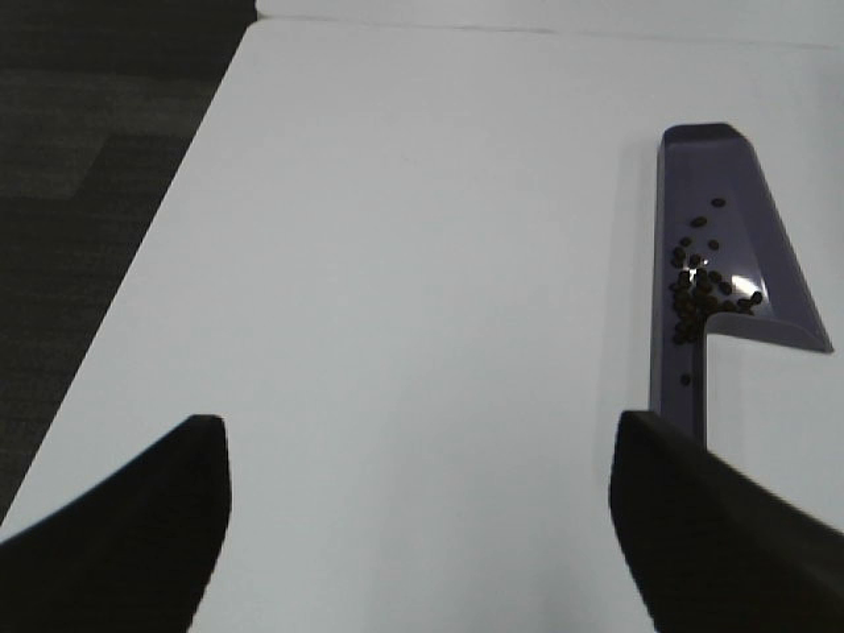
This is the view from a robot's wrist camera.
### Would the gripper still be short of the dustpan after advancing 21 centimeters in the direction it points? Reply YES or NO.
YES

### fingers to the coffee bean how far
38.4 centimeters

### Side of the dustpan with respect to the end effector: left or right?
Right

